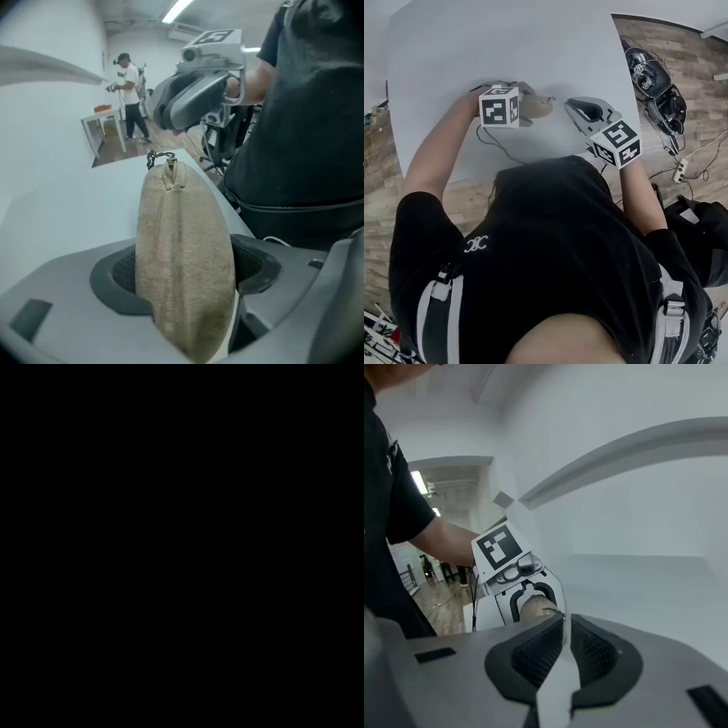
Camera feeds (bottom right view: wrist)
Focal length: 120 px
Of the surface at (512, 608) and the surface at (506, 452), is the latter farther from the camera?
Yes
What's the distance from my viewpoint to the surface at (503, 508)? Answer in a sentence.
From the viewpoint of this photo, the surface at (503, 508) is 186.6 centimetres away.
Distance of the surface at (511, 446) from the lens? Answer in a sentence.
The surface at (511, 446) has a depth from the camera of 141.4 centimetres.
